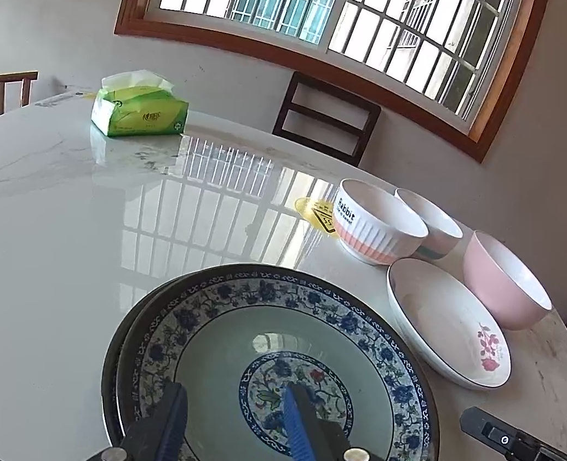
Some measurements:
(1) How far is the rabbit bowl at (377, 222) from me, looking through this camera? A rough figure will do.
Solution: It's 324 millimetres away.
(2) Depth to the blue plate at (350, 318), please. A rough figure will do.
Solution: Estimated at 234 millimetres.
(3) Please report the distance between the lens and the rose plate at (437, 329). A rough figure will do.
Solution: Its depth is about 320 millimetres.
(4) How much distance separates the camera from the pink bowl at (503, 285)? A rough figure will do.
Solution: Depth: 322 millimetres.
